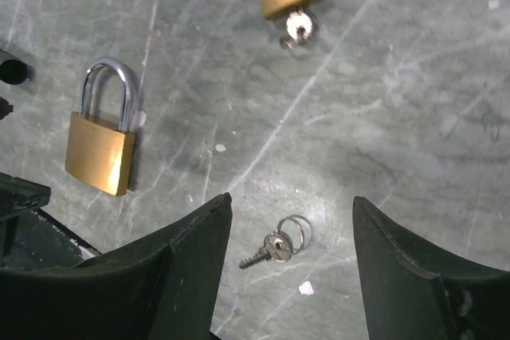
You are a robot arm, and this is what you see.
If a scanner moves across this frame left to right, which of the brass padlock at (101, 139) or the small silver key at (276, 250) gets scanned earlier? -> the brass padlock
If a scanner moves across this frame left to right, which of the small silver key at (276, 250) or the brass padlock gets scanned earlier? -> the brass padlock
